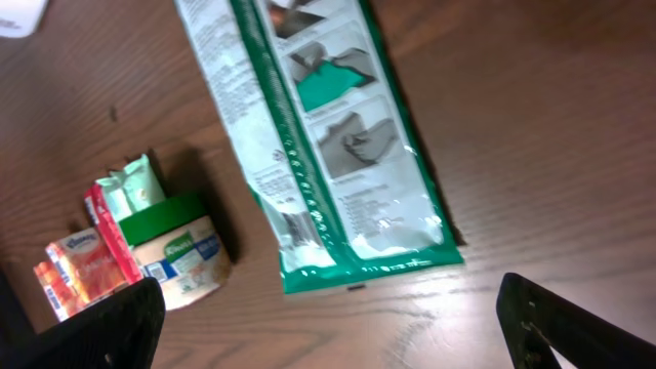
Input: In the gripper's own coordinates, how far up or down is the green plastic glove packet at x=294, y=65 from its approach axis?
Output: Up: 51 millimetres.
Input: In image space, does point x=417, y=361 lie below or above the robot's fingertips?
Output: Below.
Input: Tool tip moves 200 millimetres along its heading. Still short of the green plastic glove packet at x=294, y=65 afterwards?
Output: No.
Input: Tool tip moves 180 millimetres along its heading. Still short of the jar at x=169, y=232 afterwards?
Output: No.
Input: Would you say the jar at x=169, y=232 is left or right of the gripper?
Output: left
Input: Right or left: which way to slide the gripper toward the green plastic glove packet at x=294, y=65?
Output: left
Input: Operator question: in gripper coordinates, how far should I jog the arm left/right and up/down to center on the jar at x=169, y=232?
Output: Left: 121 millimetres; down: 70 millimetres.
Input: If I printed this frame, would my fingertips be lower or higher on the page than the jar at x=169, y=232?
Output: Lower.
